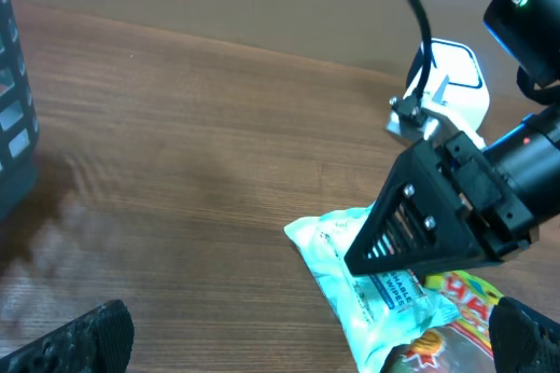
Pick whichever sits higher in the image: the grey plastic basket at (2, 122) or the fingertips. the grey plastic basket at (2, 122)
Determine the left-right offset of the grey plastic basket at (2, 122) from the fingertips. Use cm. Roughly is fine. 19 left
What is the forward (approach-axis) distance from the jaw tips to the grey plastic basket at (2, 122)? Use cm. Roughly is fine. 14
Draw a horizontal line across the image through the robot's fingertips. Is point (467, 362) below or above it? below
